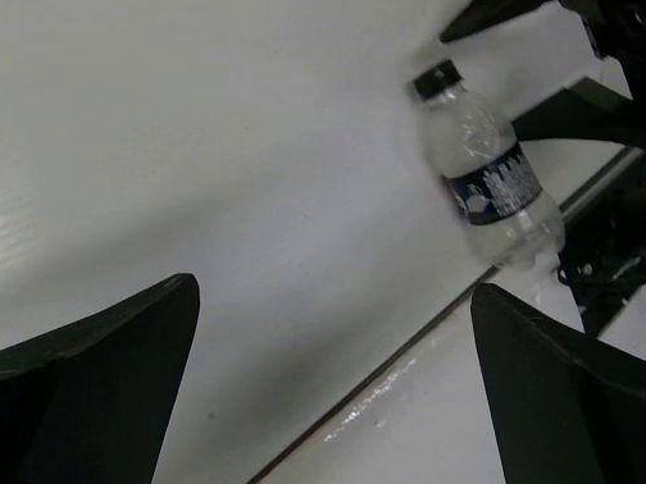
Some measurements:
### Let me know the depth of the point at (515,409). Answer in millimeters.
106 millimeters.

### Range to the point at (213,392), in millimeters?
278 millimeters.

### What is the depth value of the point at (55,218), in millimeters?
245 millimeters.

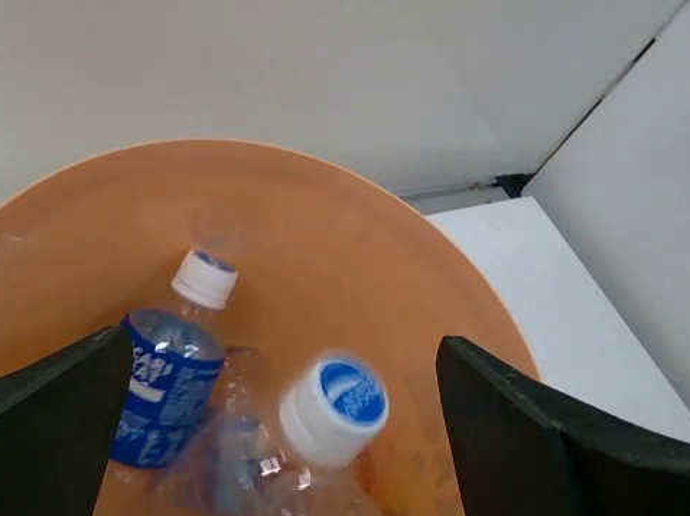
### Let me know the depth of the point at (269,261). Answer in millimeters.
312 millimeters.

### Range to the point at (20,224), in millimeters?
202 millimeters.

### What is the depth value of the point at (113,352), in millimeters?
132 millimeters.

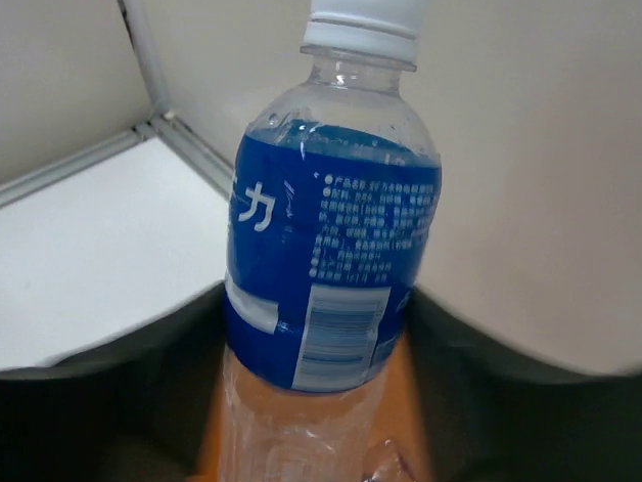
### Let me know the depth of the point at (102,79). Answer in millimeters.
676 millimeters.

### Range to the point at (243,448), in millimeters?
146 millimeters.

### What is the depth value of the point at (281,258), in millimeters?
114 millimeters.

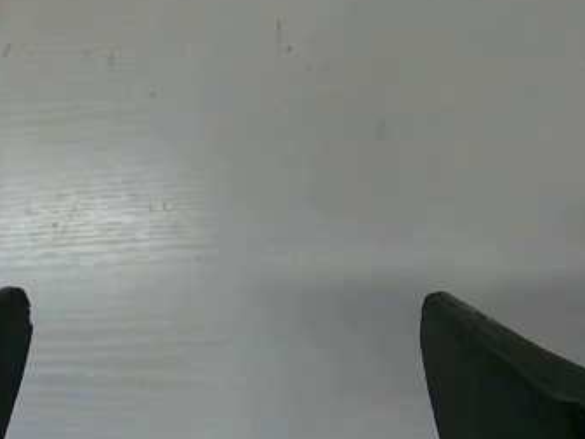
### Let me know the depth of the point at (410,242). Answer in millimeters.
270 millimeters.

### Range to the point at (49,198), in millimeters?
279 millimeters.

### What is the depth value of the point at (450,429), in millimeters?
129 millimeters.

